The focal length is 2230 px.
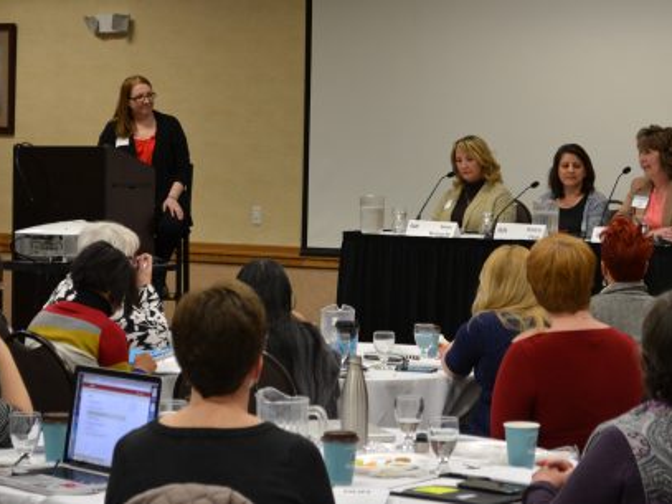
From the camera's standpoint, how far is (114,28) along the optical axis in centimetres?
1683

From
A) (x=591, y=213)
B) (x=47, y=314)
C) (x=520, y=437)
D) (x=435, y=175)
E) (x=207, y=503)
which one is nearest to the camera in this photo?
(x=207, y=503)

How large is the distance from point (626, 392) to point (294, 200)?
32.7 ft

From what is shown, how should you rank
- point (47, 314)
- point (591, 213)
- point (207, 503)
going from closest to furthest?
point (207, 503) → point (47, 314) → point (591, 213)

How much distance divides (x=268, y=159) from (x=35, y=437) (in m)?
10.8

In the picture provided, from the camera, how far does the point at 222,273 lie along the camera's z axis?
16.6m

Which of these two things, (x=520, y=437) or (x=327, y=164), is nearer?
(x=520, y=437)

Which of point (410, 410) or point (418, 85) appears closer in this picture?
point (410, 410)

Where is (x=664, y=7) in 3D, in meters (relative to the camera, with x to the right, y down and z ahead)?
(2.17, -1.61, 14.68)

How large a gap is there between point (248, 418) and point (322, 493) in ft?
0.67

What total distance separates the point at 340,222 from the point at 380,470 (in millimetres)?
10696

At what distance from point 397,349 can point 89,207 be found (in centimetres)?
324

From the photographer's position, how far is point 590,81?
1501cm

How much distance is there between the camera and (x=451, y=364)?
7.89m

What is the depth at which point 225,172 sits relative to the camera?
54.4 ft

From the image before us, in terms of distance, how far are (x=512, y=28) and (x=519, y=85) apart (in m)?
0.39

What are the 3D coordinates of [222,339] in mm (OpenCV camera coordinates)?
(-209, 160, 4097)

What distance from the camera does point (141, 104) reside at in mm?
13395

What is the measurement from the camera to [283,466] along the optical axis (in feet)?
13.1

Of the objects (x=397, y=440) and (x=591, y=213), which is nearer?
(x=397, y=440)

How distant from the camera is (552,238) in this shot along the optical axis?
6848 mm

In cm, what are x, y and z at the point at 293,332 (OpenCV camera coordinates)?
(-14, 26, 718)

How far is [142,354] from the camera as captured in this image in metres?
8.12
